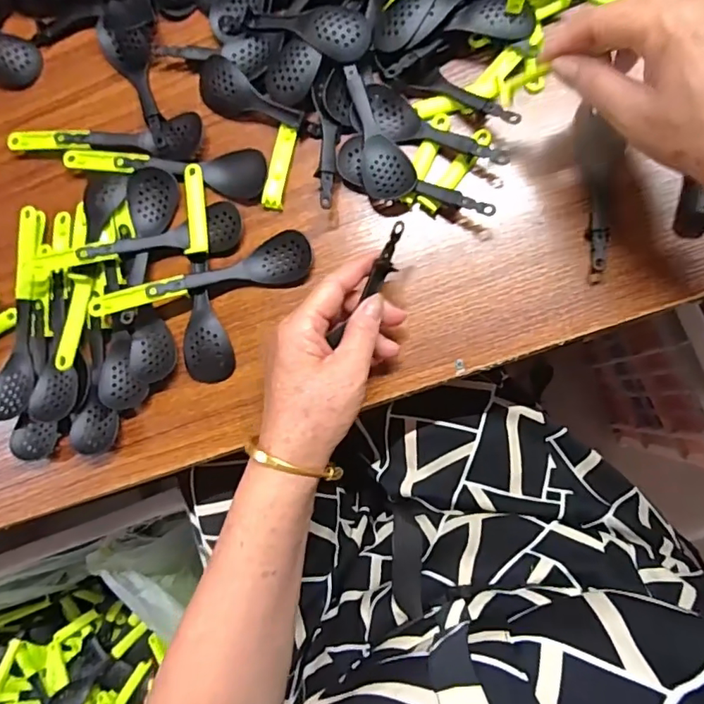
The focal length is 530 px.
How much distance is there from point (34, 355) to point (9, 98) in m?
0.240

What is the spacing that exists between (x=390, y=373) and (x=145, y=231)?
23.5 centimetres

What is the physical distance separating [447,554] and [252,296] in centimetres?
25.8

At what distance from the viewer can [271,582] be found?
1.064 ft

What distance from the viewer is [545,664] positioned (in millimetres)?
216

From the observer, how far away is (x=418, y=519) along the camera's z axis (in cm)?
45.5

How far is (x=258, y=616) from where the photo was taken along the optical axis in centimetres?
31.9

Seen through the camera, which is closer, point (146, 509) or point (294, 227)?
point (294, 227)

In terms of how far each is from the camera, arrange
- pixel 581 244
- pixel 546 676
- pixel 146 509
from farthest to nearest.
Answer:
pixel 146 509 → pixel 581 244 → pixel 546 676

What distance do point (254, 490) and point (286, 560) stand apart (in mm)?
50

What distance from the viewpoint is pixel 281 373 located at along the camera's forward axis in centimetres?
33.6

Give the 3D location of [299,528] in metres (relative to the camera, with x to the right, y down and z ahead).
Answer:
(-0.034, 0.115, 0.342)

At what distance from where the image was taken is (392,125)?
42.2 cm

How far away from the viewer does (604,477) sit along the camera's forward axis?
481 millimetres

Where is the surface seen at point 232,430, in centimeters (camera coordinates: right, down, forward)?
(-9.4, 6.2, 41.7)

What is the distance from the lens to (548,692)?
0.207 metres

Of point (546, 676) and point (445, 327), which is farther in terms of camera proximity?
point (445, 327)

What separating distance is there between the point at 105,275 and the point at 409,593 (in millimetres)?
347

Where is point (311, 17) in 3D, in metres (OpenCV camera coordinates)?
(-0.031, -0.256, 0.413)

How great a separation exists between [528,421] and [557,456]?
4.1 cm

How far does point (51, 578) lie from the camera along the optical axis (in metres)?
0.748

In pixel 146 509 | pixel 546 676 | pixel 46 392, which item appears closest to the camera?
pixel 546 676

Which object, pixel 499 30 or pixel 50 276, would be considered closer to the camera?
pixel 499 30
